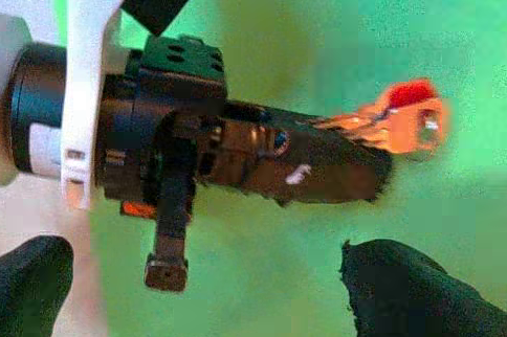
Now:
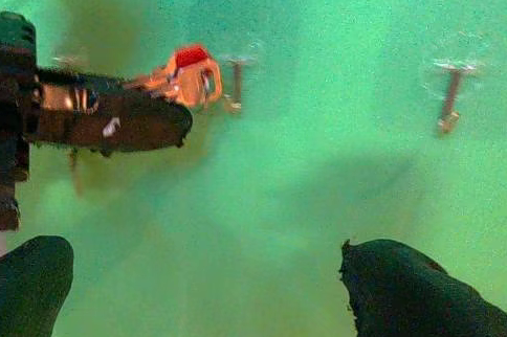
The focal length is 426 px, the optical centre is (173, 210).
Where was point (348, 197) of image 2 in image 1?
out of view
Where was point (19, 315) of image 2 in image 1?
on the gripper
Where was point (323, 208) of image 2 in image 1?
[497, 291]
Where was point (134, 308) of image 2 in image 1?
out of view
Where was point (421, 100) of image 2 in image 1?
out of view
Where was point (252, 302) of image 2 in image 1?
out of view
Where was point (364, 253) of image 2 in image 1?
on the gripper
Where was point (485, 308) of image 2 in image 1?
on the gripper
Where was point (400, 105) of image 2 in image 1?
out of view
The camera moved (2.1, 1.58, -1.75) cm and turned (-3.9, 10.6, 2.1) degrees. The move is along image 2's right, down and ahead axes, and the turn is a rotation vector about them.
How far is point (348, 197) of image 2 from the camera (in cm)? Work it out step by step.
Same point in image 1: out of view, so can't triangulate
Depth by eye ≈ 18.8 cm
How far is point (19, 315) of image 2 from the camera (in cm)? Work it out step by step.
Same point in image 1: it moves with the camera, so can't triangulate
Depth by eye ≈ 7.2 cm
